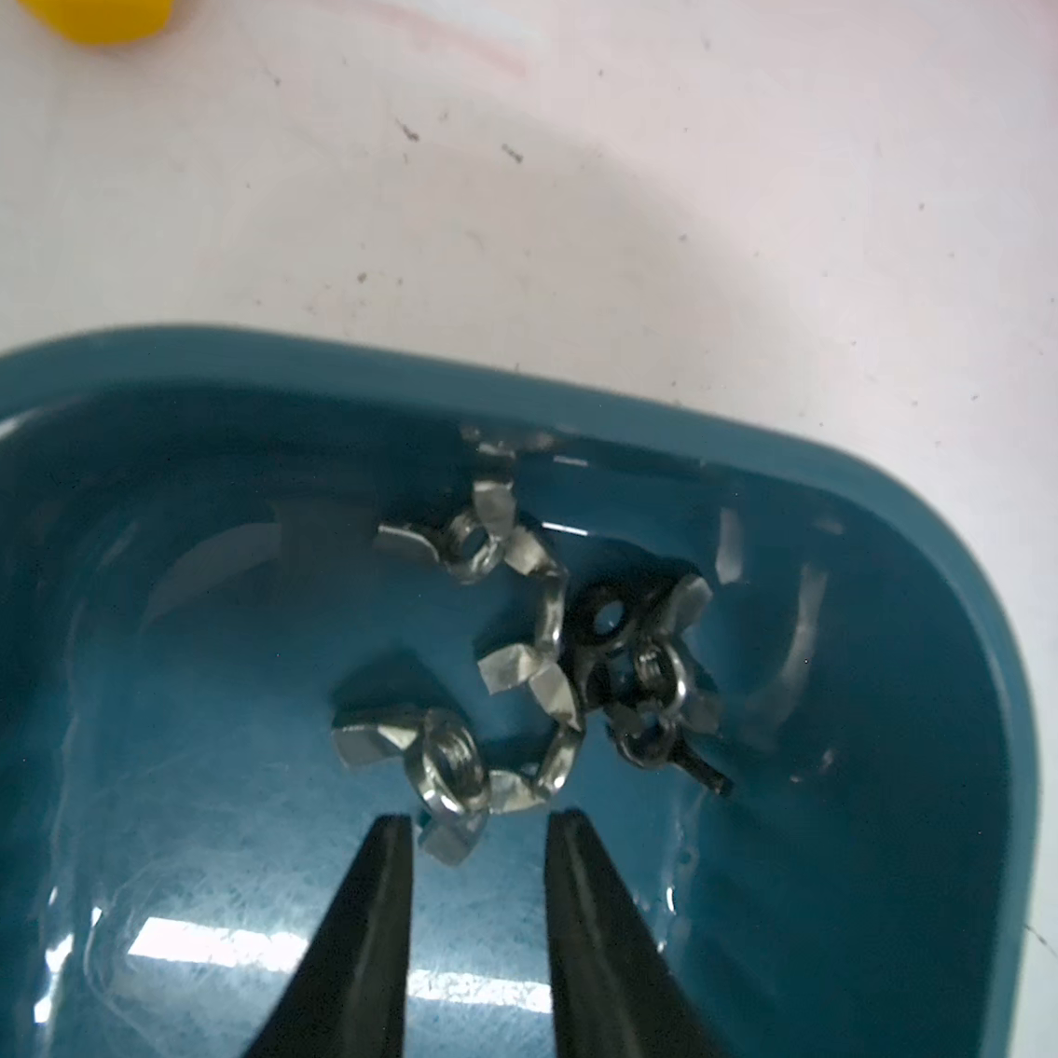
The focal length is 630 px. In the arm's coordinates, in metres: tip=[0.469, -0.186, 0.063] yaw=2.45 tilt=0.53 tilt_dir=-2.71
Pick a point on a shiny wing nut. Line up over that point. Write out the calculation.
Shiny wing nut: at (370, 735)
Going straight down, the gripper lands at: (436, 751)
Error right in the image ~ -0.014 m
Error up in the image ~ 0.004 m
Image right, in the arm's axes = (cos(yaw), sin(yaw)) = (cos(2.45), sin(2.45)) = (-0.770, 0.638)
Image up, in the arm's axes = (-sin(yaw), cos(yaw)) = (-0.638, -0.770)
Move = error right * image right + error up * image up = -0.014 * (-0.770, 0.638) + 0.004 * (-0.638, -0.770) = (0.008, -0.012) m
Target = tip + move = (0.469, -0.186) + (0.008, -0.012) = (0.477, -0.198) m
Length of the move = sqrt(0.008**2 + (-0.012)**2) = 0.014 m
Lined up before the move (within 0.02 m)? 0.014 < 0.02, so yes
